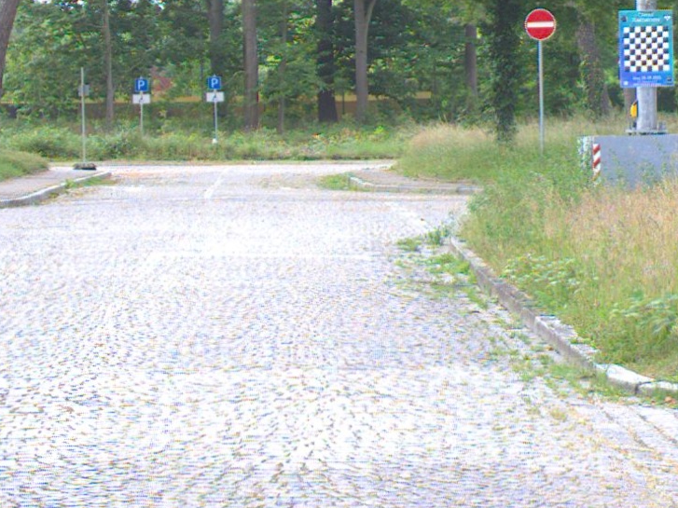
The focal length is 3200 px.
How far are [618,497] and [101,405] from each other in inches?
166

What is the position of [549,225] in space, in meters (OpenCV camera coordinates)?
(2.06, -0.28, 31.29)

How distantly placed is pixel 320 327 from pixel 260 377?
405 cm

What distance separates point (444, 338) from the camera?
21370mm

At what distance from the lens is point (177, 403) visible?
16.0 metres

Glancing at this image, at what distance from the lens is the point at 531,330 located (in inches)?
905

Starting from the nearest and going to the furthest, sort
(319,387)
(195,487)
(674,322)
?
1. (195,487)
2. (319,387)
3. (674,322)

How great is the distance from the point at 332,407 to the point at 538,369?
138 inches

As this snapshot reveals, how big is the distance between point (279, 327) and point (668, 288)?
315 centimetres

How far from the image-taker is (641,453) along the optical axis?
46.8 ft

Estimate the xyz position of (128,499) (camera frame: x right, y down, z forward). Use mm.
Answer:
(-803, 926, 12192)

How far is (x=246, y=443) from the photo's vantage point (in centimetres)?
1408

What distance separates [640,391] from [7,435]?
4437 mm

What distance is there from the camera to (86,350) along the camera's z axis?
19.3m

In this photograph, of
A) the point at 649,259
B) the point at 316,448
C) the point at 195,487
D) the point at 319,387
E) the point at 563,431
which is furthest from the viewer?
the point at 649,259

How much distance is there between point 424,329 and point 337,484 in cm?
963

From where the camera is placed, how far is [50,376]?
17915mm

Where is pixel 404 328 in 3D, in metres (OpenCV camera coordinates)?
(0.45, 0.51, 22.14)

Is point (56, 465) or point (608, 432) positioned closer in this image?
point (56, 465)

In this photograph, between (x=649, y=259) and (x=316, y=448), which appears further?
(x=649, y=259)

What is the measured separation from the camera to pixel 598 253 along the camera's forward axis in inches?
981

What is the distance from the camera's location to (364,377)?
17.6 m

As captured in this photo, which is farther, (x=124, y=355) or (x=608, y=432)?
(x=124, y=355)
